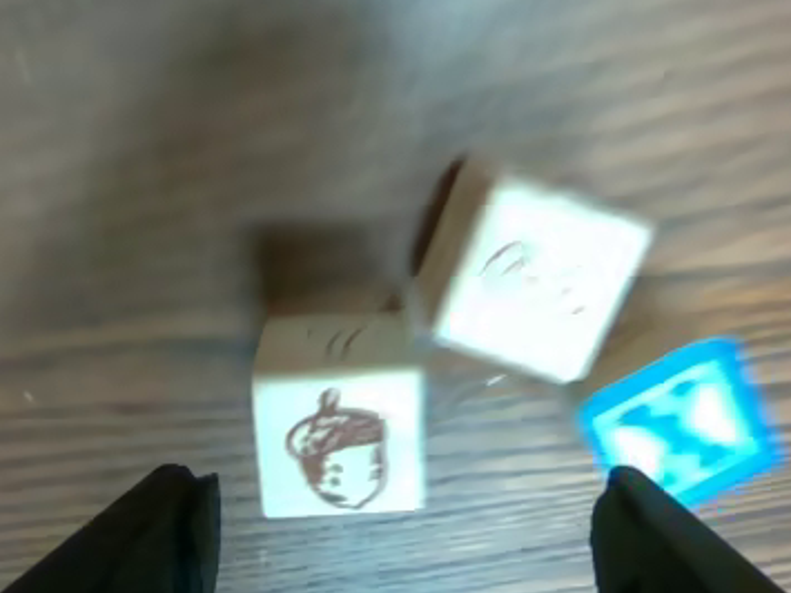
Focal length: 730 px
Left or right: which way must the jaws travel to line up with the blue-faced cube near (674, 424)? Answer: right
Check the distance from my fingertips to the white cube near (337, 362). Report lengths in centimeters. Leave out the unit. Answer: 4.5
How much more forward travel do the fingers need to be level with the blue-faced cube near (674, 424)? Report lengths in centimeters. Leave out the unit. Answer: 3.7
